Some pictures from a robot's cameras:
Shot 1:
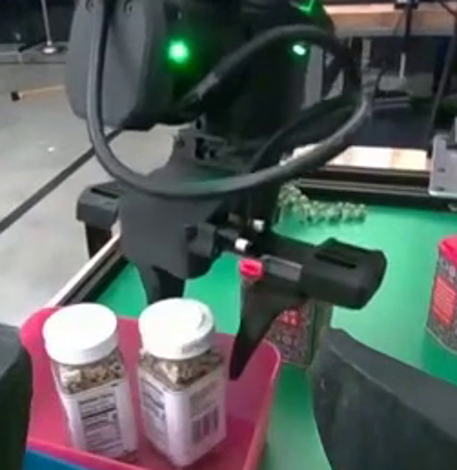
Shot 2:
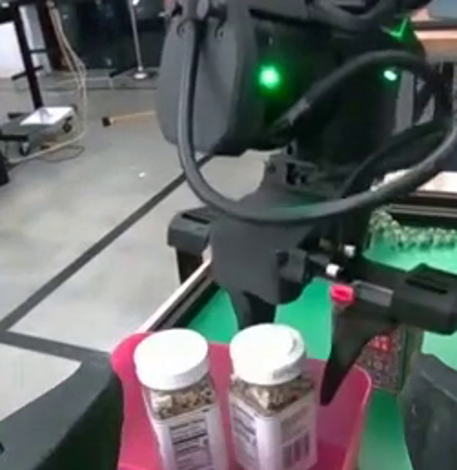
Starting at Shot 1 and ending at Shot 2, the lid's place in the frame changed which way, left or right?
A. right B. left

A

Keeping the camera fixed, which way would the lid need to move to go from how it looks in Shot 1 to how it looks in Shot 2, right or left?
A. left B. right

B

